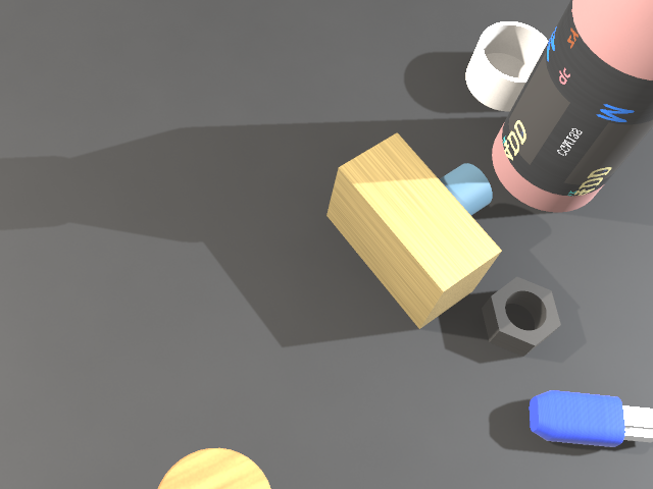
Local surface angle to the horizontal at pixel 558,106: 90 degrees
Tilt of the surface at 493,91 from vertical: 0 degrees
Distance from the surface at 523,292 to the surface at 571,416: 52 mm
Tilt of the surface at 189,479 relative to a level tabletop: 0 degrees
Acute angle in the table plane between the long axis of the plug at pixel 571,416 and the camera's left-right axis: 4 degrees
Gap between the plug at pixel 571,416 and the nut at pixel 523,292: 17 mm
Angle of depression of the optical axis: 63 degrees
